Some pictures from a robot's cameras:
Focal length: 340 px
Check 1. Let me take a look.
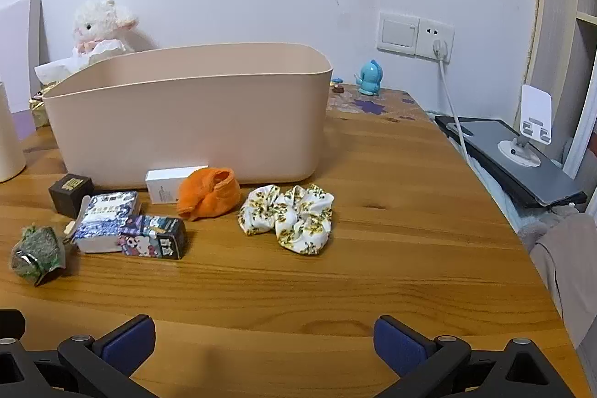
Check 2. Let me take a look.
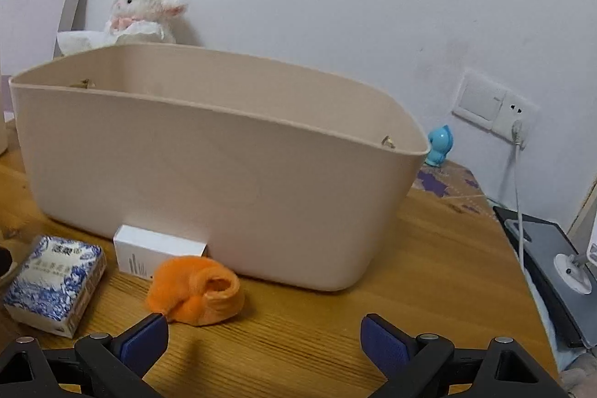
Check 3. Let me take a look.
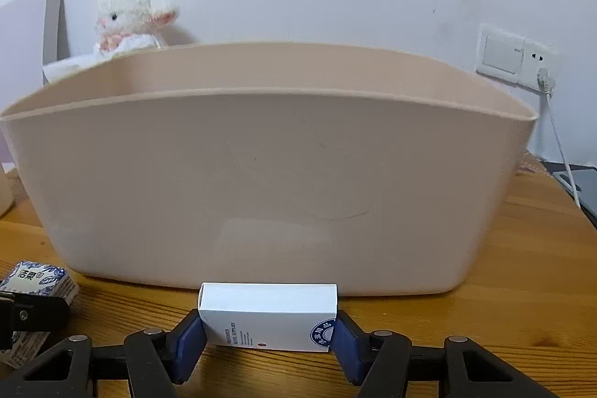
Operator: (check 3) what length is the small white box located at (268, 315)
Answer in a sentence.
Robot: Judging from the image, the small white box located at (268, 315) is about 5.1cm long.
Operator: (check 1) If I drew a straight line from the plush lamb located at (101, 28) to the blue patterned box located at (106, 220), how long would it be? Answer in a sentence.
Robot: The distance separating the plush lamb located at (101, 28) and the blue patterned box located at (106, 220) is roughly 49.1cm.
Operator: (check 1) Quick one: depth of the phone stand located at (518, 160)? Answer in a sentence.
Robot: The phone stand located at (518, 160) lies at roughly 47.9cm from the camera.
